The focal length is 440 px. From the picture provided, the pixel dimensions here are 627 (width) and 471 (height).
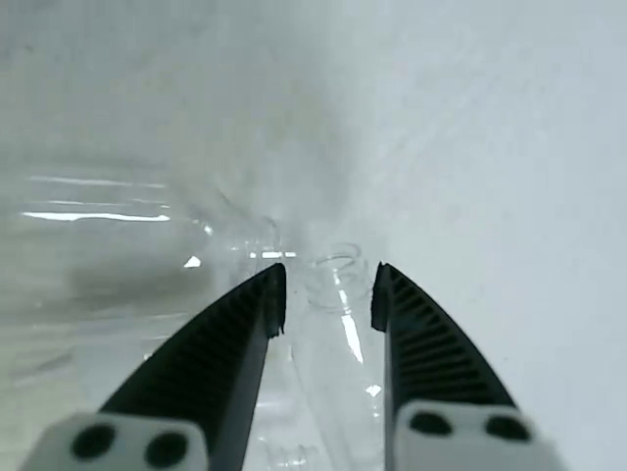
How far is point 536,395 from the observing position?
0.20 meters

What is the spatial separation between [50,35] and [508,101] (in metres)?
0.15

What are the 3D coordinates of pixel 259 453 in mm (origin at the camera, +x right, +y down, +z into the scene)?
(-24, 83, 169)

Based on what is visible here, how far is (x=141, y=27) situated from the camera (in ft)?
0.42

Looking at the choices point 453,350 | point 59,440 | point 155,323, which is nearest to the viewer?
point 59,440

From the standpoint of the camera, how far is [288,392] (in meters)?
0.17

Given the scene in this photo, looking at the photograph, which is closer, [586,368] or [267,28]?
[267,28]

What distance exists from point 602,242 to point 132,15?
19.4 cm

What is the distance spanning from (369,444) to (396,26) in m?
0.16

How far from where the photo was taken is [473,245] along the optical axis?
6.73 inches

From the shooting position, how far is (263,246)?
0.15 m

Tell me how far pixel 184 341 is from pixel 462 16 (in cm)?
13.6

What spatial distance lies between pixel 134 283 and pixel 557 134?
0.16 meters

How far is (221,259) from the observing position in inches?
5.84

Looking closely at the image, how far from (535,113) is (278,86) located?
9.7 centimetres

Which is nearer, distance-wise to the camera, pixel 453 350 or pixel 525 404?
pixel 453 350

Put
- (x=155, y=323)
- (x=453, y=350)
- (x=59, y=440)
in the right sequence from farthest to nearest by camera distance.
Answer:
(x=155, y=323)
(x=453, y=350)
(x=59, y=440)

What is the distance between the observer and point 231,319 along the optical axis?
111mm

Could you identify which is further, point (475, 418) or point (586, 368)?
point (586, 368)

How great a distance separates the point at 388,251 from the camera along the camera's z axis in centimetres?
16.3

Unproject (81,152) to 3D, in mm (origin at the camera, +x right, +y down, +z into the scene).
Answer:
(-71, -25, 131)

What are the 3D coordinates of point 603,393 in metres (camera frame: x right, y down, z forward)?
(0.133, 0.074, 0.207)

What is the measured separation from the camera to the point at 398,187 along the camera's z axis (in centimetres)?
15.8
